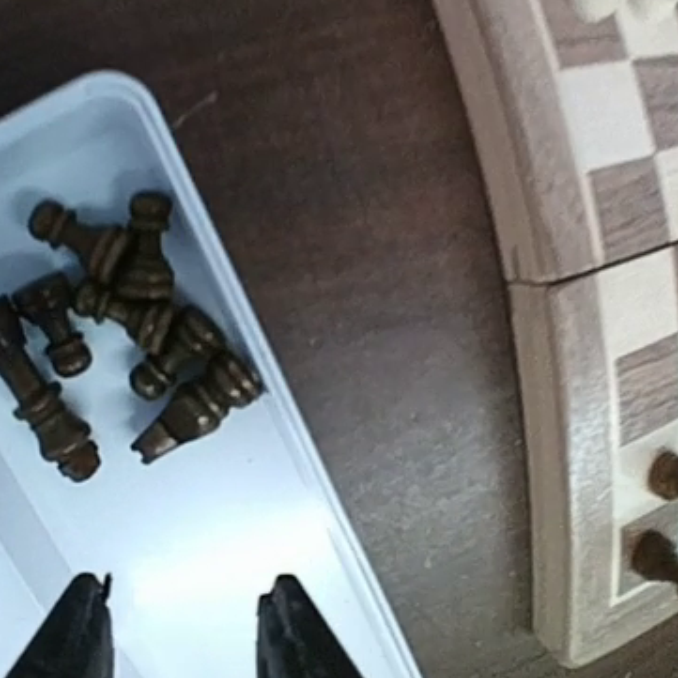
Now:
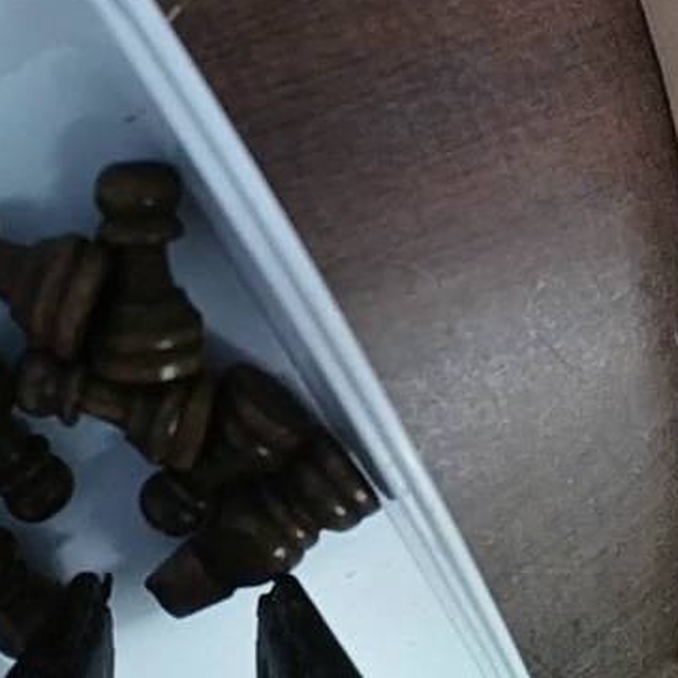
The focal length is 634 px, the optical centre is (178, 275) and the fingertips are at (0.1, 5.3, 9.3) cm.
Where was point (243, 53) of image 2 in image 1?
[215, 143]
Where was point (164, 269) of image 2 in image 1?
[158, 244]
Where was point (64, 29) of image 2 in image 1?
[125, 122]
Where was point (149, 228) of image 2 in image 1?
[153, 222]
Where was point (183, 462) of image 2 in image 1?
[155, 348]
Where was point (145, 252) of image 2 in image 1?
[150, 234]
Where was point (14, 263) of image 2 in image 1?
[84, 234]
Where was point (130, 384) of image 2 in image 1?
[133, 299]
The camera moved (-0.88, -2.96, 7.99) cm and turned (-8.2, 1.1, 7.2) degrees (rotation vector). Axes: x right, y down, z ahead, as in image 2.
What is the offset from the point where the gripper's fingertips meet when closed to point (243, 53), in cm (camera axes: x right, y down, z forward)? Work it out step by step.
Match in image 1: (215, 143)
Lens distortion: small
With the camera's turn undone = (215, 143) rotated by (8.2, -1.1, -7.2) degrees = (181, 42)
Parallax in x = 181 − 243 = -62 px
Pixels from centre = 181 − 178 = 3 px
Depth = (focal length × move right − pixels from centre × move ahead) / parallax = (634 × (-0.88) − 3 × 7.99) / (-62) = (-557.92 − 23.97) / (-62) = -581.89 / (-62) = 9.4 cm
Right of the camera = (x − centre x) × depth / focal length = (243 − 178) × 9.4 / 634 = 1.0 cm
Down from the camera = (y − centre y) × depth / focal length = (53 − 275) × 9.4 / 634 = -3.3 cm
From the fingertips = (right, down, depth) − fingertips = (1.0, -3.3, 9.4) − (0.1, 5.3, 9.3) = (0.9, -8.6, 0.1) cm
Between the fingers? no
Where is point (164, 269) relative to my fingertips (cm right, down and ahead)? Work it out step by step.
Match in image 1: (158, 244)
Lens distortion: small
With the camera's turn undone = (158, 244) rotated by (8.2, -1.1, -7.2) degrees = (136, 156)
Parallax in y = 156 − 269 = -113 px
Pixels from centre = 156 − 275 = -119 px
Depth = (focal length × move down − pixels from centre × move ahead) / parallax = (634 × (-2.96) − (-119) × 7.99) / (-113) = (-1876.64 − (-950.81)) / (-113) = -925.83 / (-113) = 8.2 cm
Right of the camera = (x − centre x) × depth / focal length = (164 − 178) × 8.2 / 634 = -0.2 cm
Down from the camera = (y − centre y) × depth / focal length = (269 − 275) × 8.2 / 634 = -0.1 cm
From the fingertips = (right, down, depth) − fingertips = (-0.2, -0.1, 8.2) − (0.1, 5.3, 9.3) = (-0.3, -5.4, -1.1) cm
Between the fingers? no
